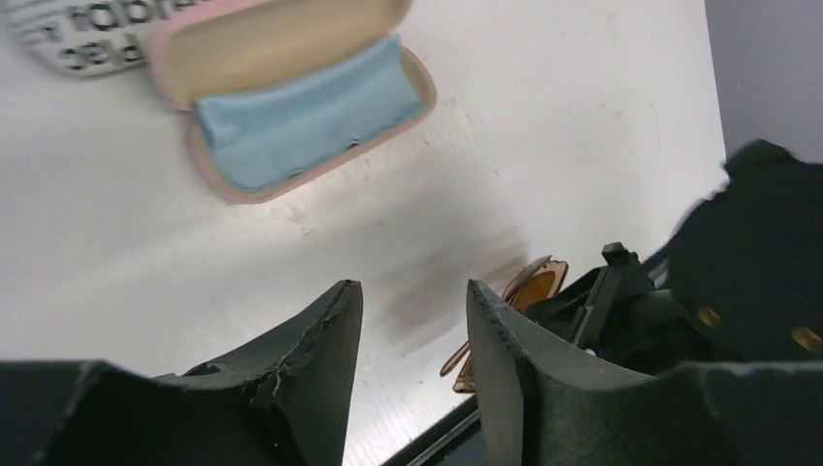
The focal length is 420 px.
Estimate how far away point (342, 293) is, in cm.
12.3
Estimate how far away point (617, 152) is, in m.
0.440
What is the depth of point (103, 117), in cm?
21.8
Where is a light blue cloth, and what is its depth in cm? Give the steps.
Position in the image: (281, 128)
Endpoints: (210, 151), (409, 85)
Apparent size = √((409 − 210)² + (151 − 85)²) = 210 px
Physical size ≈ 13.8 cm
Depth = focal length × physical size ÷ apparent size = 420 × 13.8 ÷ 210 = 27.6 cm
